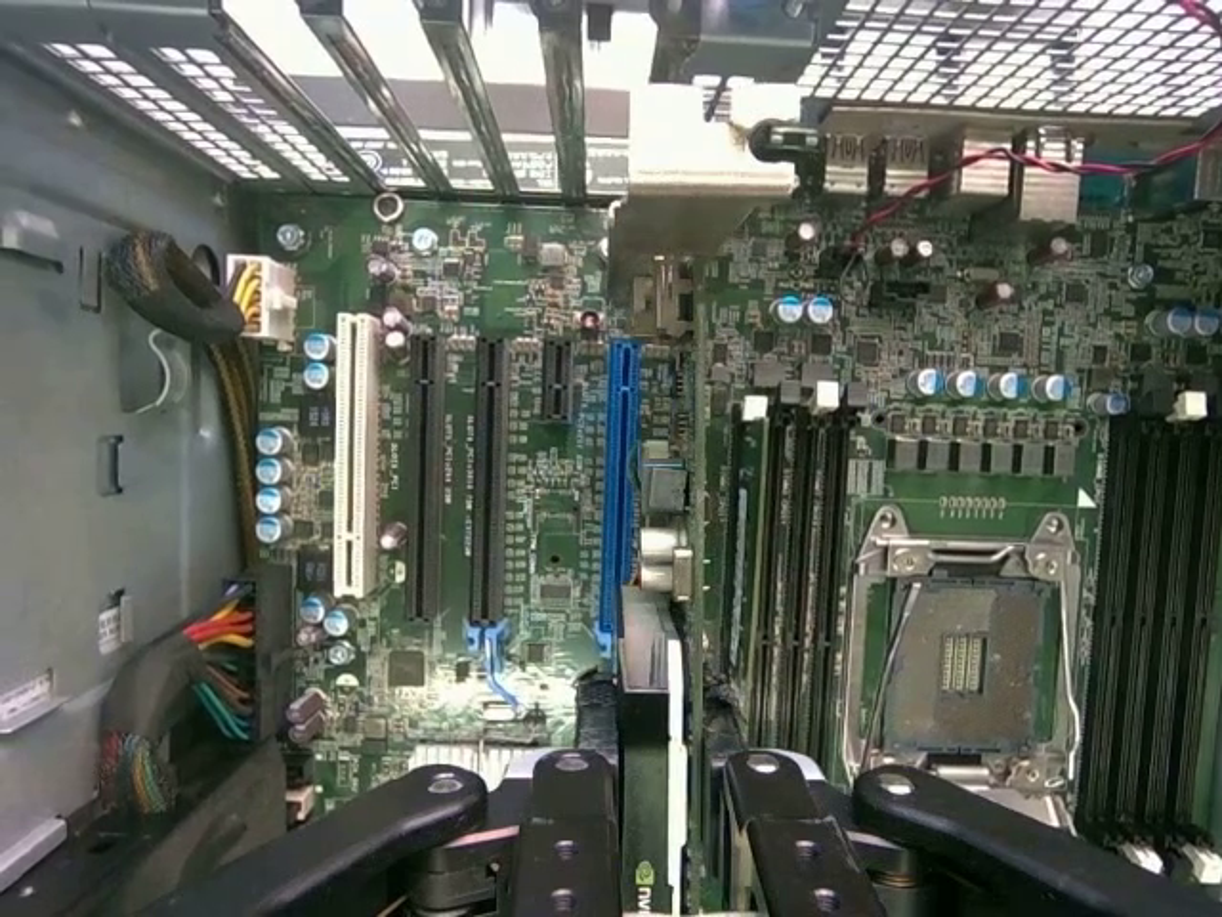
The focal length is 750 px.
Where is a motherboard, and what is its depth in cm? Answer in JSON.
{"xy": [526, 612], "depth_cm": 24.3}
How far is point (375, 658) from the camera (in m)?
0.24
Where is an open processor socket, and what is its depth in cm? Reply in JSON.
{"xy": [963, 661], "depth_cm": 24.6}
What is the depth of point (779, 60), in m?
0.13
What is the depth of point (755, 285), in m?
0.24
